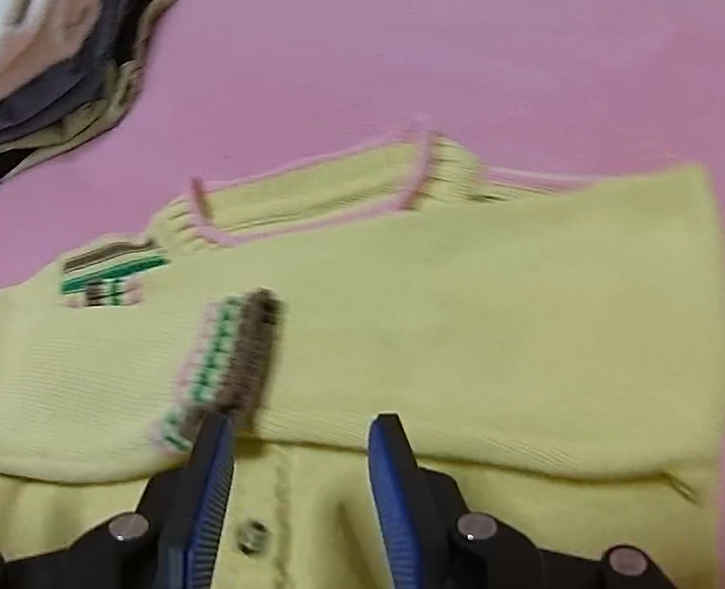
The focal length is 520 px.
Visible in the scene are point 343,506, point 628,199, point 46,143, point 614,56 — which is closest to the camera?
point 343,506

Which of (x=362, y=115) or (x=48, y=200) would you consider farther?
(x=48, y=200)

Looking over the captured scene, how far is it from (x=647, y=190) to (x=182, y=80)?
33.0 cm

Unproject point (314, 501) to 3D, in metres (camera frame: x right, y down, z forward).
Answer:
(-0.015, 0.071, 0.166)

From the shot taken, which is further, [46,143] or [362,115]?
[46,143]

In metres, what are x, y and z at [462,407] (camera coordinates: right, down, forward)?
(0.034, 0.037, 0.167)

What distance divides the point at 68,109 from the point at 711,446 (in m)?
0.464

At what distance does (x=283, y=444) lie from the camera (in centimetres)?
18.1

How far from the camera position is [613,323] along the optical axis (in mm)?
163

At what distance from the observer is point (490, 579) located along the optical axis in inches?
2.64

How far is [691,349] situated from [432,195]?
0.124 meters

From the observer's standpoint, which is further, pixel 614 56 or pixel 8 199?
pixel 8 199

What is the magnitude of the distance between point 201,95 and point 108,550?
0.332 metres

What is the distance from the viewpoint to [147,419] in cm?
19.0

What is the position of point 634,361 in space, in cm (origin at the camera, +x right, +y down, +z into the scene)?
(9.1, 2.2, 15.3)

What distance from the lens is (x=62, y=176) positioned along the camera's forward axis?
1.154ft

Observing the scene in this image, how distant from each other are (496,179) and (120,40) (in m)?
0.363

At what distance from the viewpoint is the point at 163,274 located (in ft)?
0.779

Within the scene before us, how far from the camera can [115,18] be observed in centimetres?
37.6

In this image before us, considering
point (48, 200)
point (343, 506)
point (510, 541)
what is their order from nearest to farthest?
point (510, 541) < point (343, 506) < point (48, 200)

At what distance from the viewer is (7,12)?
0.877ft

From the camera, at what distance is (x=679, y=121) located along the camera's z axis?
0.670ft

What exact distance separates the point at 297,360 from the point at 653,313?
131 millimetres
